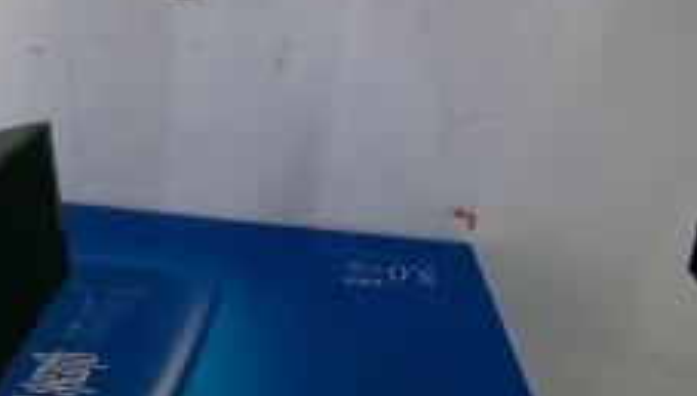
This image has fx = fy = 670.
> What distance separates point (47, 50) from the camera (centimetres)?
22.9
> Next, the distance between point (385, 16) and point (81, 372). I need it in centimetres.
14.7
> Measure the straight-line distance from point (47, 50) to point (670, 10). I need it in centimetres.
22.1
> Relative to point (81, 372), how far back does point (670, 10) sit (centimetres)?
6.4
